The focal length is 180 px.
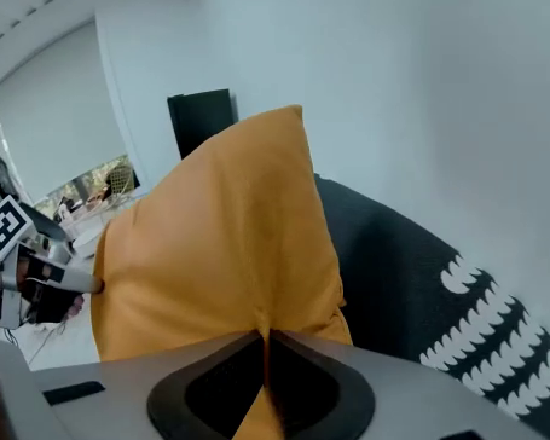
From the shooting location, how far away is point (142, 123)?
1.478 metres

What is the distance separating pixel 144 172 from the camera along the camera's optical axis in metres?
1.679

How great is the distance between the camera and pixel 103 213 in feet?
4.912

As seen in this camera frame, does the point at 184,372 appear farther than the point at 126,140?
No

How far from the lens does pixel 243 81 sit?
2.689ft

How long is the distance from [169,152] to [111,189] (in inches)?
31.09

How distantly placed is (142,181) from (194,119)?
1185 mm

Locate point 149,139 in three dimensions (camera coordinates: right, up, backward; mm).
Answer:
(-1228, 844, -1566)

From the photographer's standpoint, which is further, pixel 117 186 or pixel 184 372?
pixel 117 186

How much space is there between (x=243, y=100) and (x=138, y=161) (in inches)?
55.74

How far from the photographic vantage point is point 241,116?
103.3cm

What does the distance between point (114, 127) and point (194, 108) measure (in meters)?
1.264

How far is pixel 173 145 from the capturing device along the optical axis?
167.7 centimetres

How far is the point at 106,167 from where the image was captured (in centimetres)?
155.3

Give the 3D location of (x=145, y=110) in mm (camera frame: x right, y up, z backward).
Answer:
(-1208, 1098, -1438)

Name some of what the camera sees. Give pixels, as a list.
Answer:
- cushion [216,249]

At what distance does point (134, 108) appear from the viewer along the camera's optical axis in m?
1.389
